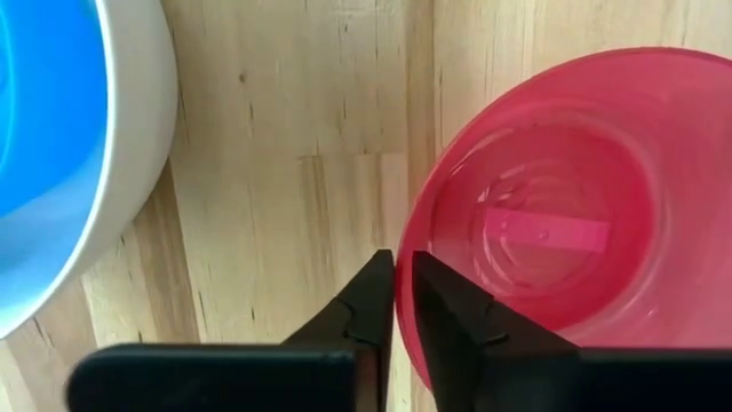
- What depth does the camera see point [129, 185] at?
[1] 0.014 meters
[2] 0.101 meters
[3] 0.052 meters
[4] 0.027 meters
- [2]
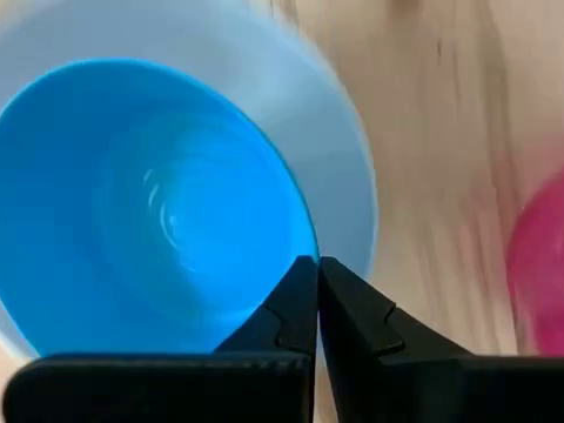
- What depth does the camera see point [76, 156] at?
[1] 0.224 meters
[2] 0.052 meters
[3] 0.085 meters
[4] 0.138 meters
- [4]
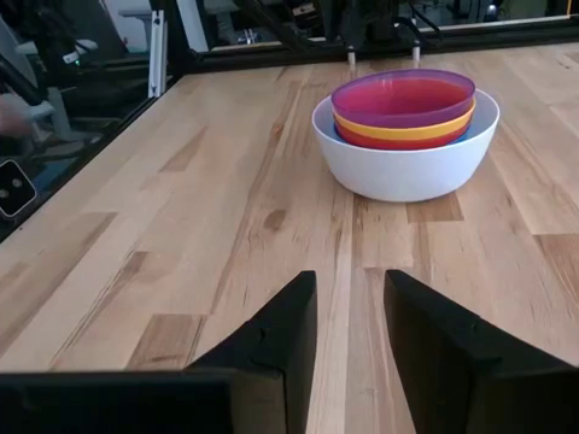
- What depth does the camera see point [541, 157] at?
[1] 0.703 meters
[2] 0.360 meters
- [2]
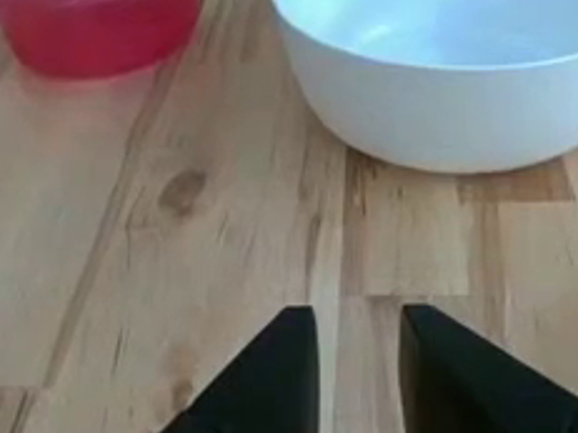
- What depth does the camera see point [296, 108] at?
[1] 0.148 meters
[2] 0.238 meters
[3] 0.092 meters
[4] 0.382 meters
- [4]
